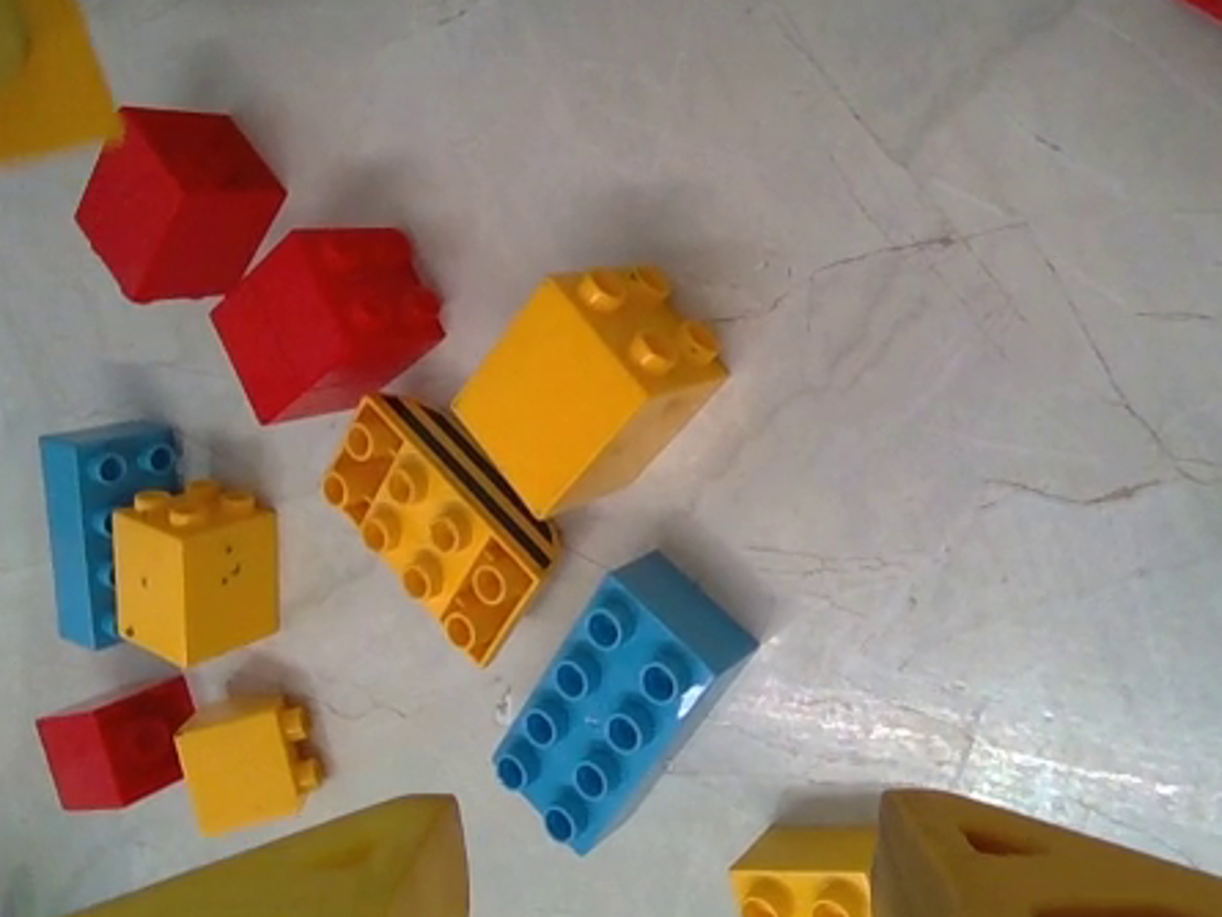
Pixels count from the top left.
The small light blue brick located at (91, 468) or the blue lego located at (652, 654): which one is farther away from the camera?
the small light blue brick
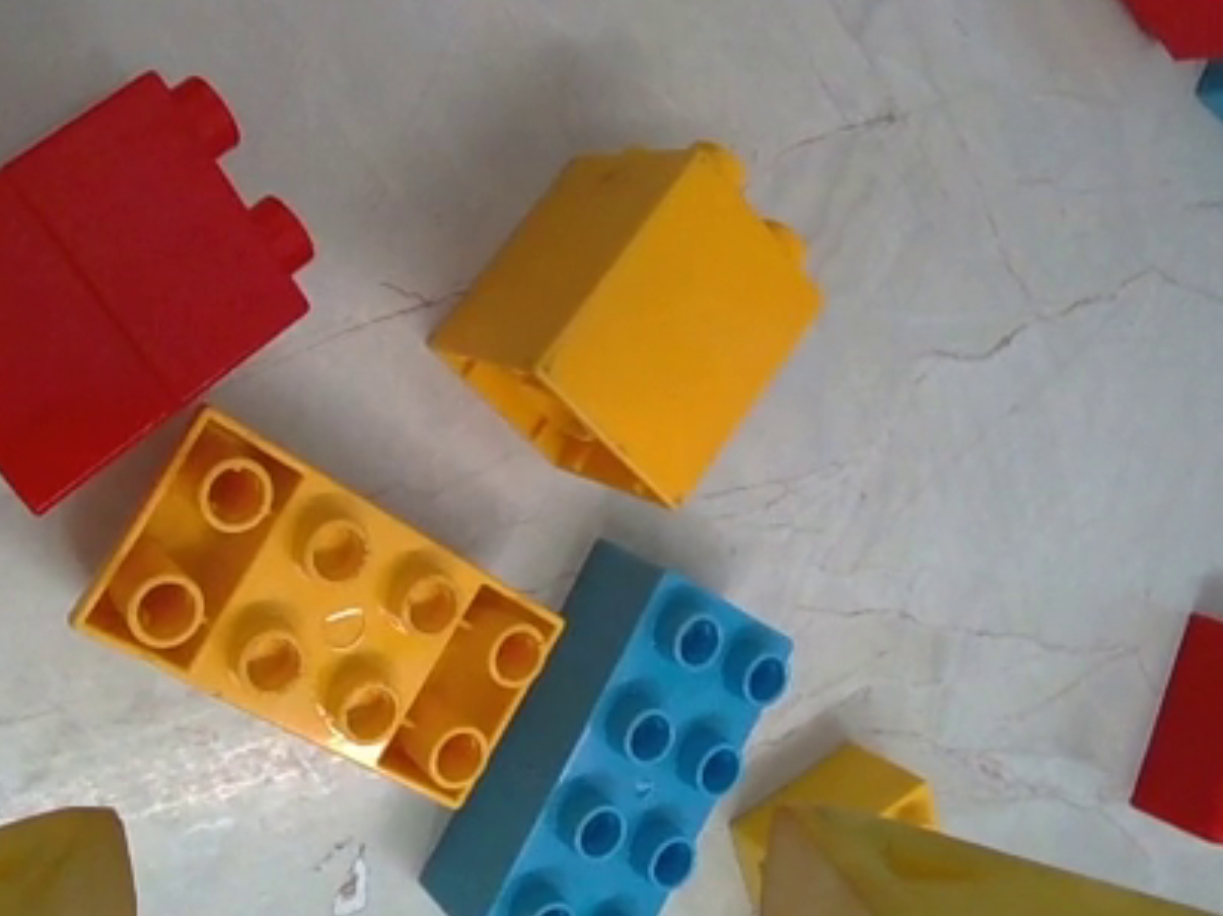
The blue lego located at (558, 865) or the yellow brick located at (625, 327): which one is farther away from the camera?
the blue lego
